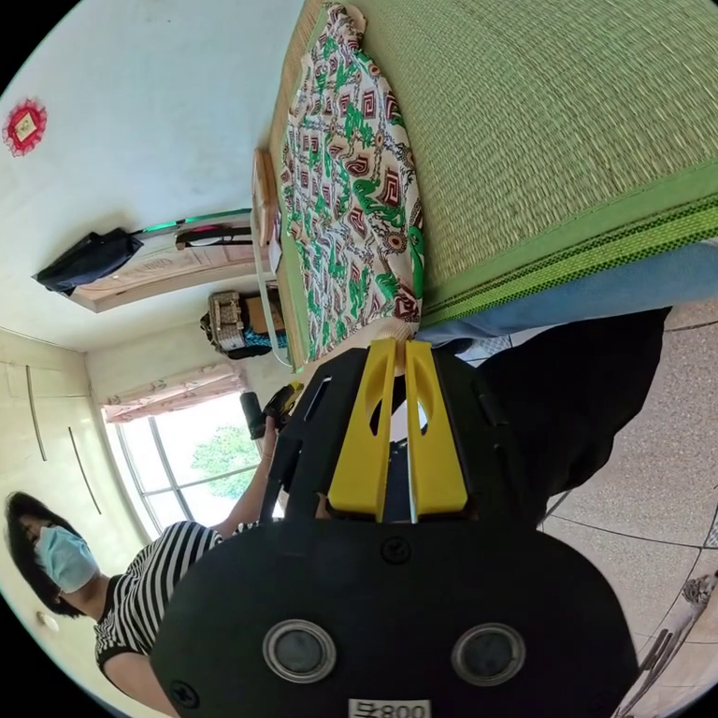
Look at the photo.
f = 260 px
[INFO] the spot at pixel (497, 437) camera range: 0.070 m.
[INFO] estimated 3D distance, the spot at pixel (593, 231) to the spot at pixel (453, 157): 0.118 m.
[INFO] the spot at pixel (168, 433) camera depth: 3.016 m.
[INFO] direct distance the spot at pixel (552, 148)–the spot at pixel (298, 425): 0.173 m.
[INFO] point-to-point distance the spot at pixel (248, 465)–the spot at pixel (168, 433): 1.188 m.
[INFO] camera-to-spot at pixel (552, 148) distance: 0.083 m.
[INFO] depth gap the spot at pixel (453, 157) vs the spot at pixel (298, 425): 0.067 m.
